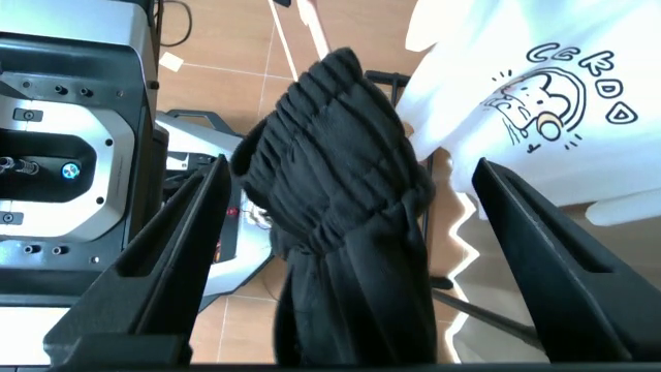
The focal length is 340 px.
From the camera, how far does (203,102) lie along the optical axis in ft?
4.08

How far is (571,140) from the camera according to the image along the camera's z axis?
0.51m

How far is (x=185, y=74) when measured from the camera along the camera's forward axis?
4.112 feet

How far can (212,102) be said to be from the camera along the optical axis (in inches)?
49.09

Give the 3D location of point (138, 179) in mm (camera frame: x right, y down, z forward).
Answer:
(-195, -5, 343)

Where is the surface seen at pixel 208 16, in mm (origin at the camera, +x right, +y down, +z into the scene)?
(-467, -656, 1295)

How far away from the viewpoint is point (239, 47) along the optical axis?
50.64 inches

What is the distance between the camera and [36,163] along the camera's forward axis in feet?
1.08

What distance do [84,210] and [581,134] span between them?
0.64 metres

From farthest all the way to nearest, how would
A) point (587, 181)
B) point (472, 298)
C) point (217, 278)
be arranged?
point (472, 298), point (217, 278), point (587, 181)

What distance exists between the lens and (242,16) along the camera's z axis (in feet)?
4.28

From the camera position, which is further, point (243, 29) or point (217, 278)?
point (243, 29)

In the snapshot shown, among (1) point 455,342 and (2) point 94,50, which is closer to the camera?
(2) point 94,50

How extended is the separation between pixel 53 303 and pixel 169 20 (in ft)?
4.21

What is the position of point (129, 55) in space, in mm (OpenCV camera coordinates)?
(-198, -129, 331)

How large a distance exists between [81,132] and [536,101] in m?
0.63

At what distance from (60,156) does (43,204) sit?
5.2 centimetres

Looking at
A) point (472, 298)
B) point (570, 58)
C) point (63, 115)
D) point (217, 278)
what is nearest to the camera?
point (63, 115)

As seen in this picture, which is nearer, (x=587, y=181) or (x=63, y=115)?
(x=63, y=115)

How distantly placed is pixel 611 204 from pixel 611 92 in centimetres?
20.1

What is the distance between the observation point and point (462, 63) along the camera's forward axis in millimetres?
588

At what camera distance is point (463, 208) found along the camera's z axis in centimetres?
123.3

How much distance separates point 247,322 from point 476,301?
0.76 metres
